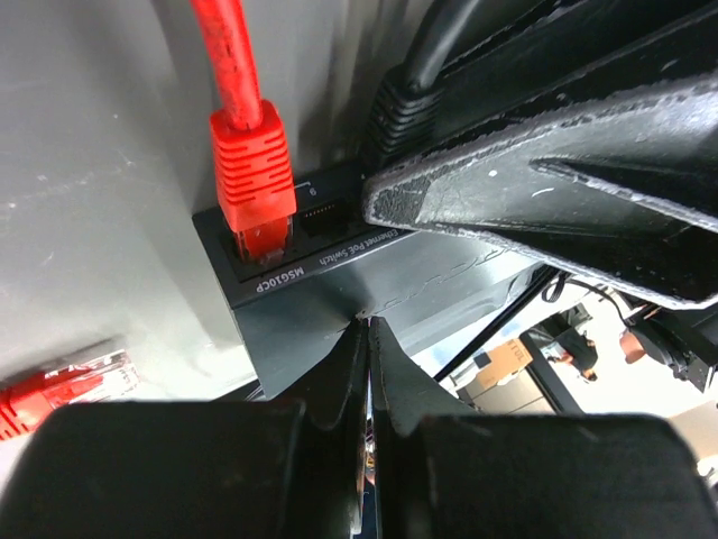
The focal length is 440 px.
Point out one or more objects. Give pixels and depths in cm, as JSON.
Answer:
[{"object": "red plug", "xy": [249, 168], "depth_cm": 7.4}]

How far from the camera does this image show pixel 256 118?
69mm

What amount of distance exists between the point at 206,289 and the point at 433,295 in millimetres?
83

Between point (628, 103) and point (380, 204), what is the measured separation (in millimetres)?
47

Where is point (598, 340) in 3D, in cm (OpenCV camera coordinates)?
(204.1, 61.6, 379.9)

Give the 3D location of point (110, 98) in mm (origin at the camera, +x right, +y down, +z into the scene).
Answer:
(-39, -26, 66)

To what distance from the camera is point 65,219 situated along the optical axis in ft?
0.27

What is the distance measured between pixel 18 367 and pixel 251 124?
100 mm

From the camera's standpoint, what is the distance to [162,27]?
0.06 metres

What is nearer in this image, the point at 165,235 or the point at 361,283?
the point at 165,235

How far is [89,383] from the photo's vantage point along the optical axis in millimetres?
133

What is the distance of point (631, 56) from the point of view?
0.07 meters

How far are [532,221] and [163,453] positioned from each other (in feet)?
0.28

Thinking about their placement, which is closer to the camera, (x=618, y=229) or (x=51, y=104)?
(x=51, y=104)

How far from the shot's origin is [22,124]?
0.06 m

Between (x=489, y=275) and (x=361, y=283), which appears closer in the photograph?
(x=361, y=283)

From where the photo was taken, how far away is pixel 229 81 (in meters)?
0.06

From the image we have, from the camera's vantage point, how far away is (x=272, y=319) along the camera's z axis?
0.359ft
